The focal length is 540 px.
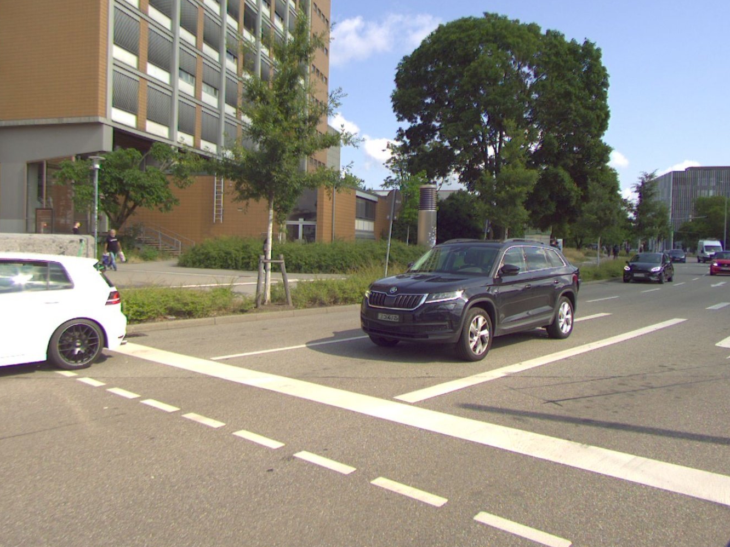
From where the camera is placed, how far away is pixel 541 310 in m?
8.89

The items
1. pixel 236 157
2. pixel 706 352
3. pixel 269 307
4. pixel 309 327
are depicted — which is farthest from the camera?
pixel 269 307

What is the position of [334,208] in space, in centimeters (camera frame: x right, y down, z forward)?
(-198, -390, 3394)

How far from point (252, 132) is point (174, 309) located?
13.3ft

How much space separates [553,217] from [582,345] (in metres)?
39.0

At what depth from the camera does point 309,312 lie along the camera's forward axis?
12.5 metres

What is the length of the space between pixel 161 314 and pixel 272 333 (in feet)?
8.88

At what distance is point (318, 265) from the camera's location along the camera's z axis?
2416 centimetres

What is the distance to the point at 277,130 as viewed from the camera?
11461 millimetres

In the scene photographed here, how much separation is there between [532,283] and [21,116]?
107 ft

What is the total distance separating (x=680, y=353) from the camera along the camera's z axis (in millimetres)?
8123

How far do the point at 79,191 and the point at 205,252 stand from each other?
26.2 feet

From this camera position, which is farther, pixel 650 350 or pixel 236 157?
pixel 236 157

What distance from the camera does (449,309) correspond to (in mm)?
7167

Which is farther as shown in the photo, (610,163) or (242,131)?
(610,163)

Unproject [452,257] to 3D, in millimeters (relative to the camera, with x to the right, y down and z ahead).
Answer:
(1544, -287, 9732)

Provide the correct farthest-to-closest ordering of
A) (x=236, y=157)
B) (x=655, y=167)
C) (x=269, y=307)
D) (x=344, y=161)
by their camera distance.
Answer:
(x=655, y=167)
(x=344, y=161)
(x=269, y=307)
(x=236, y=157)

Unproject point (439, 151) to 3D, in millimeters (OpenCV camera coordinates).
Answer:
(5764, -9159, 42485)

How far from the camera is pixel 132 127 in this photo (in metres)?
32.9

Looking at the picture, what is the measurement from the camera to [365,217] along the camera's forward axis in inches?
1621

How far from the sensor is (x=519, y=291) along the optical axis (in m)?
8.34

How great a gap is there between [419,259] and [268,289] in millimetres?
5156

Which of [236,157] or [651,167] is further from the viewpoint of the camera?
[651,167]
